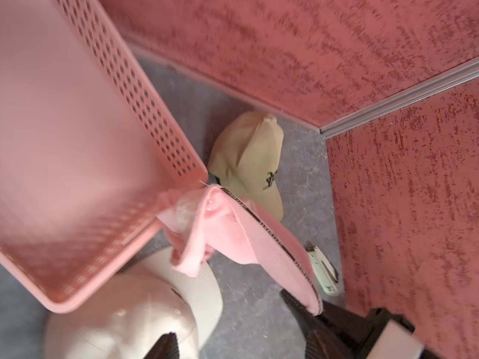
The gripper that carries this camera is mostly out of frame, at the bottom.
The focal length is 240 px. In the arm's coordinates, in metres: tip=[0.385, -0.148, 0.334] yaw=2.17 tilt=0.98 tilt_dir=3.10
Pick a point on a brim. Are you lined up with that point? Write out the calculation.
Brim: at (200, 291)
Spot straight below the gripper: (93, 298)
Gap right in the image ≈ 0.182 m
Gap up in the image ≈ -0.002 m
Image right, in the arm's axes = (cos(yaw), sin(yaw)) = (cos(2.17), sin(2.17)) = (-0.564, 0.826)
Image up, in the arm's axes = (-sin(yaw), cos(yaw)) = (-0.826, -0.564)
Move = gap right * image right + gap up * image up = 0.182 * (-0.564, 0.826) + (-0.002) * (-0.826, -0.564) = (-0.101, 0.151) m
New position = tip + move = (0.385, -0.148) + (-0.101, 0.151) = (0.284, 0.003) m
Length of the move = sqrt((-0.101)^2 + 0.151^2) = 0.182 m
Lined up (within 0.02 m)? 0.182 >= 0.02, so no
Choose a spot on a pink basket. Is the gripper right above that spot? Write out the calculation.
Pink basket: at (43, 142)
Spot straight below the gripper: (93, 298)
Gap right in the image ≈ -0.071 m
Gap up in the image ≈ 0.181 m
Image right, in the arm's axes = (cos(yaw), sin(yaw)) = (cos(2.17), sin(2.17)) = (-0.564, 0.826)
Image up, in the arm's axes = (-sin(yaw), cos(yaw)) = (-0.826, -0.564)
Move = gap right * image right + gap up * image up = -0.071 * (-0.564, 0.826) + 0.181 * (-0.826, -0.564) = (-0.109, -0.161) m
New position = tip + move = (0.385, -0.148) + (-0.109, -0.161) = (0.276, -0.309) m
Length of the move = sqrt((-0.109)^2 + (-0.161)^2) = 0.194 m
Lined up (within 0.02 m)? 0.194 >= 0.02, so no
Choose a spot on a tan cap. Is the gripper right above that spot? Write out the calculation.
Tan cap: at (149, 303)
Spot straight below the gripper: (93, 298)
Gap right in the image ≈ 0.052 m
Gap up in the image ≈ -0.005 m
Image right, in the arm's axes = (cos(yaw), sin(yaw)) = (cos(2.17), sin(2.17)) = (-0.564, 0.826)
Image up, in the arm's axes = (-sin(yaw), cos(yaw)) = (-0.826, -0.564)
Move = gap right * image right + gap up * image up = 0.052 * (-0.564, 0.826) + (-0.005) * (-0.826, -0.564) = (-0.025, 0.046) m
New position = tip + move = (0.385, -0.148) + (-0.025, 0.046) = (0.360, -0.102) m
Length of the move = sqrt((-0.025)^2 + 0.046^2) = 0.052 m
Lined up (within 0.02 m)? 0.052 >= 0.02, so no
